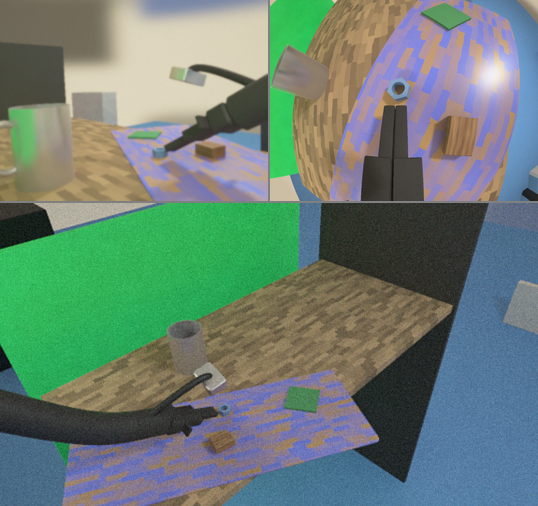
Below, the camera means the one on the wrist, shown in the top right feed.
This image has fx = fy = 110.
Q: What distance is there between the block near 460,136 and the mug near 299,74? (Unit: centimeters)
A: Approximately 25 cm
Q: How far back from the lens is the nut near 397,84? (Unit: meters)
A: Approximately 0.14 m
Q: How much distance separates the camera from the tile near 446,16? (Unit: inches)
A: Approximately 6 in
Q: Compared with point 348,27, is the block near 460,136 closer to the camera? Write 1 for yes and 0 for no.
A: 1
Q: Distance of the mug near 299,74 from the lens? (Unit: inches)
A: Approximately 5 in
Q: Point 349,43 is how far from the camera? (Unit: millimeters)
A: Approximately 193 mm
